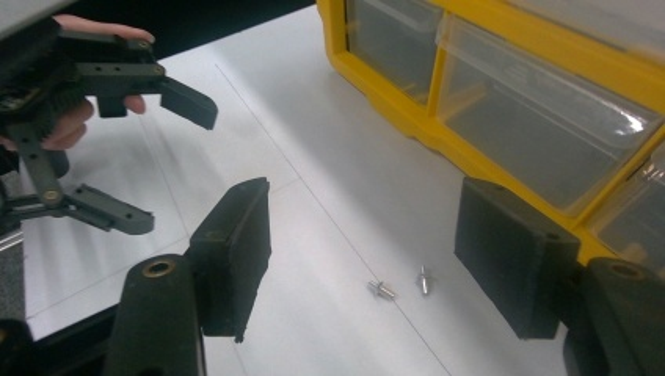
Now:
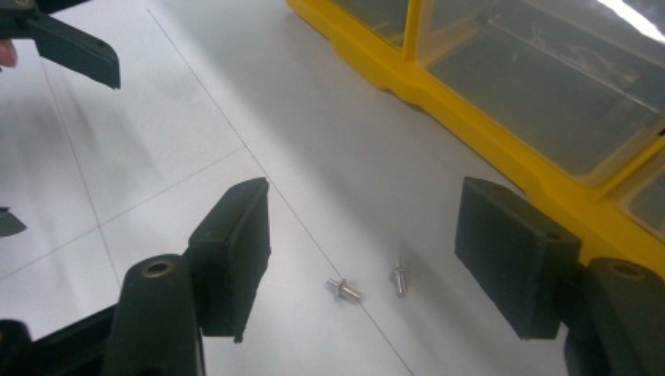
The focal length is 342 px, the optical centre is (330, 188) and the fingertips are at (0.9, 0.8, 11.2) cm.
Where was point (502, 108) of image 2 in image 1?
[504, 155]
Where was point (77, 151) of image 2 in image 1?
[167, 176]
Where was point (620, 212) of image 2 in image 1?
[592, 237]
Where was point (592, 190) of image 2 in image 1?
[571, 219]
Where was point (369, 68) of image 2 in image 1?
[399, 120]
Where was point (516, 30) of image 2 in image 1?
[516, 95]
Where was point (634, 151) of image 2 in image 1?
[598, 191]
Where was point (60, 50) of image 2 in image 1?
[177, 103]
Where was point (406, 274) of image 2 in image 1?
[429, 280]
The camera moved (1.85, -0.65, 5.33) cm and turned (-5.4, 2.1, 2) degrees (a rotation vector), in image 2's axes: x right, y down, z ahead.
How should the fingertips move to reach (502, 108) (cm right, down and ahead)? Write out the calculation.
In image 1: (504, 155)
Lens distortion: small
With the camera's turn undone = (504, 155) rotated by (5.4, -2.1, -2) degrees = (489, 117)
Disparity in x = 489 − 502 = -13 px
Pixels from centre = 489 − 330 = 159 px
Depth = (focal length × move right − pixels from centre × move ahead) ÷ disparity = (342 × 1.85 − 159 × 5.33) ÷ (-13) = (632.7 − 847.47) ÷ (-13) = -214.77 ÷ (-13) = 16.5 cm
Right of the camera = (x − centre x) × depth ÷ focal length = (502 − 330) × 16.5 ÷ 342 = 8.3 cm
Down from the camera = (y − centre y) × depth ÷ focal length = (108 − 188) × 16.5 ÷ 342 = -3.9 cm
Offset = (right, down, depth) − fingertips = (8.3, -3.9, 16.5) − (0.9, 0.8, 11.2) = (7.4, -4.7, 5.3) cm
Would the fingertips close on that exact spot? no
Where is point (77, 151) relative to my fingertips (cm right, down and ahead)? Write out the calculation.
In image 1: (167, 176)
Lens distortion: small
With the camera's turn undone = (167, 176) rotated by (5.4, -2.1, -2) degrees = (149, 149)
Disparity in x = 149 − 77 = 72 px
Pixels from centre = 149 − 330 = -181 px
Depth = (focal length × move right − pixels from centre × move ahead) ÷ disparity = (342 × 1.85 − (-181) × 5.33) ÷ 72 = (632.7 − (-964.73)) ÷ 72 = 1597.43 ÷ 72 = 22.2 cm
Right of the camera ≈ -16.6 cm
Down from the camera ≈ -2.4 cm
Offset = (right, down, depth) − fingertips = (-16.6, -2.4, 22.2) − (0.9, 0.8, 11.2) = (-17.5, -3.2, 11.0) cm
Would the fingertips close on that exact spot? no
